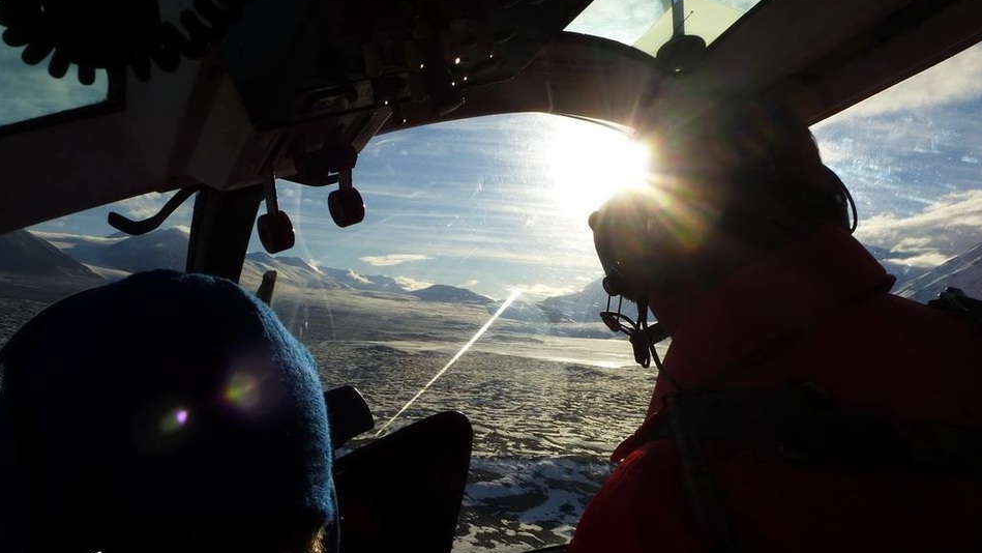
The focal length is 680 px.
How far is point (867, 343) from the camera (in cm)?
55.0
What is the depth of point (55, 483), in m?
0.370
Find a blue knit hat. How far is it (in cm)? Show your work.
Location: (169, 418)
Edge pixels: (2, 394), (328, 441)
Span in pixels = √((328 - 2)² + (441 - 394)²) = 329 px
Physical span ≈ 18.8 cm
Distance = focal length · physical span / span in pixels = 680 · 18.8 / 329 = 38.9 cm
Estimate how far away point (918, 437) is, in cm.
50.3
